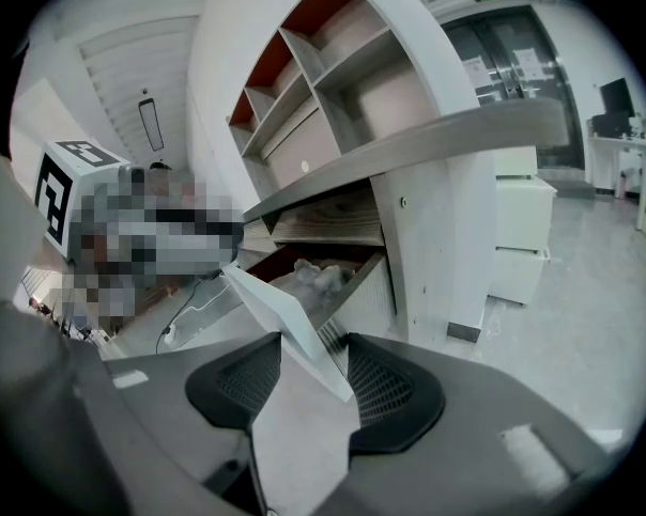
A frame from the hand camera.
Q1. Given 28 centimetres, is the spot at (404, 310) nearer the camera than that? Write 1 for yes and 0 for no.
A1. 1

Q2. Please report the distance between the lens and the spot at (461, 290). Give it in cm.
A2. 44.2 centimetres

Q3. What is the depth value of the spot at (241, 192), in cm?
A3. 131.8 centimetres

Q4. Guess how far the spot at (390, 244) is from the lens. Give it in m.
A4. 0.118 metres

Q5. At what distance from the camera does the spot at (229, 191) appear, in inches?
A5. 60.7 inches

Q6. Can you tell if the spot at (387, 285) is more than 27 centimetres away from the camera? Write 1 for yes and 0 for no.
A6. 0

